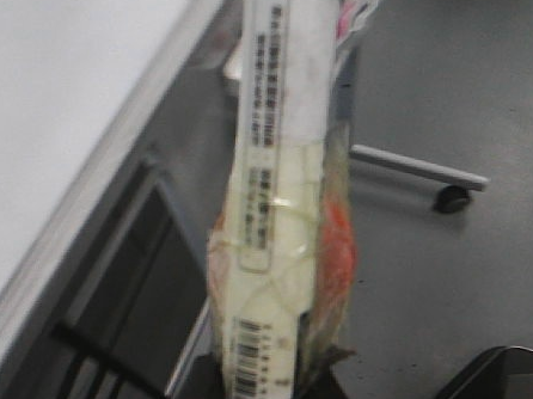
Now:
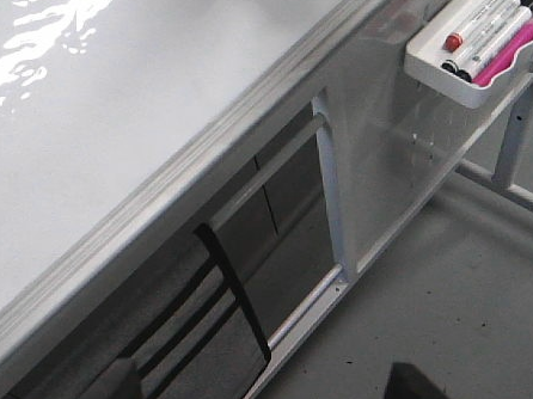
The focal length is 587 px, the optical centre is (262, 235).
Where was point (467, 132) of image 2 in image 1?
hidden
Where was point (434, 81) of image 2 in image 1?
hidden
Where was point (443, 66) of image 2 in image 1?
hidden
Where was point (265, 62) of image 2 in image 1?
[79, 156]
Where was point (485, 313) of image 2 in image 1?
[360, 268]
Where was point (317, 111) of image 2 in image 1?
[151, 162]
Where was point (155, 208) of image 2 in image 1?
[1, 353]
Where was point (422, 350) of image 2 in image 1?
hidden
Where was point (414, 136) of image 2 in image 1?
hidden
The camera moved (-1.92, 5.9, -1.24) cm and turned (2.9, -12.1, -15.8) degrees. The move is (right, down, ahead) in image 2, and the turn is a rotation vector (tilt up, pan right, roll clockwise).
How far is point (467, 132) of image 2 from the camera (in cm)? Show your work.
In image 1: hidden, so can't triangulate
Depth by eye ≈ 80.3 cm
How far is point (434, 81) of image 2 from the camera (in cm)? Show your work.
In image 1: hidden, so can't triangulate
Depth by eye ≈ 52.2 cm
